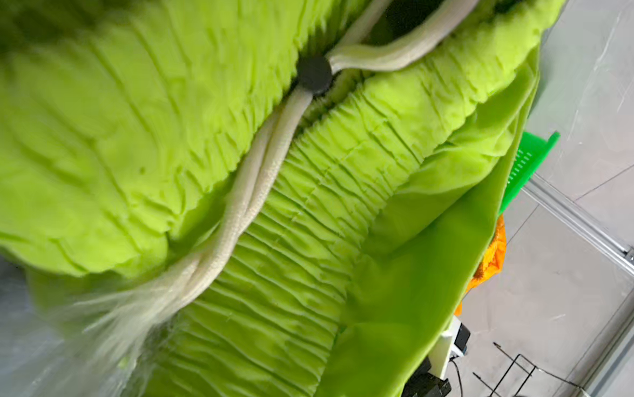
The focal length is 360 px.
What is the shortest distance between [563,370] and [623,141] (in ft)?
1.499

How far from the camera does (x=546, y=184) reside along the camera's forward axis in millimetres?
809

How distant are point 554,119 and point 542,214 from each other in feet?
0.858

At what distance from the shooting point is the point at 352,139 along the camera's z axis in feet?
0.364

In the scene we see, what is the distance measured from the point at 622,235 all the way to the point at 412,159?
2.895ft

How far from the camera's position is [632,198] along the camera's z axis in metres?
0.639

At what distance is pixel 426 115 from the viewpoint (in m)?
0.107

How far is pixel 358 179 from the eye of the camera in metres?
0.117

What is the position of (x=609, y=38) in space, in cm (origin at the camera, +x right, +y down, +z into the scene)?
(39.2, -19.9, 46.9)

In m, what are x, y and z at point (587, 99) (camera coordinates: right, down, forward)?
(0.438, -0.147, 0.564)

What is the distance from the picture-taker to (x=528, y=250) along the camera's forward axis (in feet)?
2.653

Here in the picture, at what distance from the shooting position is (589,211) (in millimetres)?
760

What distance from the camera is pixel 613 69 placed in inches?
19.45

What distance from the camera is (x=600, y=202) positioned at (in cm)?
71.5

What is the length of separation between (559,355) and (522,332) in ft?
0.271

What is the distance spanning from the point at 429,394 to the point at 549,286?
1.794 feet

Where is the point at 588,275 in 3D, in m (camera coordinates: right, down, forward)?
(0.609, 0.160, 0.765)
